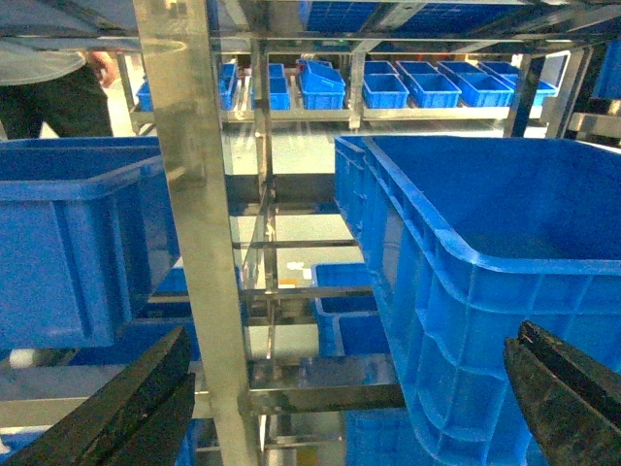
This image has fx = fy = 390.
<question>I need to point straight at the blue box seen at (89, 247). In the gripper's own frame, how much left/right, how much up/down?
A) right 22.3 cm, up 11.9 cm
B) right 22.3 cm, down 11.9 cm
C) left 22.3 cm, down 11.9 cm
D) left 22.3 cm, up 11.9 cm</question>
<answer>C</answer>
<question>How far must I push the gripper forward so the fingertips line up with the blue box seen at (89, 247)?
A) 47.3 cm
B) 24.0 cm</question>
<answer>B</answer>
